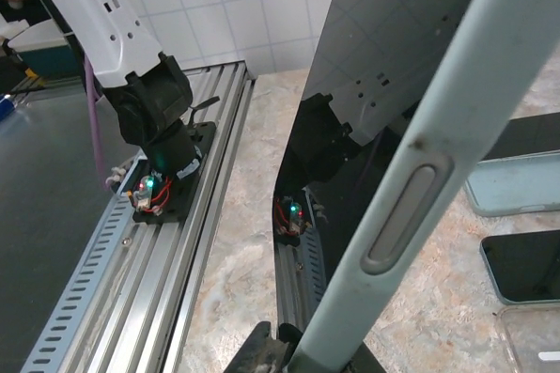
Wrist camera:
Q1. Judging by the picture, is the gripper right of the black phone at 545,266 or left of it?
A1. Left.

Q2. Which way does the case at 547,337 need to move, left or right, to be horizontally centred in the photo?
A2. Left.

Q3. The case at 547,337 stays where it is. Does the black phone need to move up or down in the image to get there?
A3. Down.

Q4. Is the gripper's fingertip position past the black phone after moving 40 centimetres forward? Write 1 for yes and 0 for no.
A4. 1

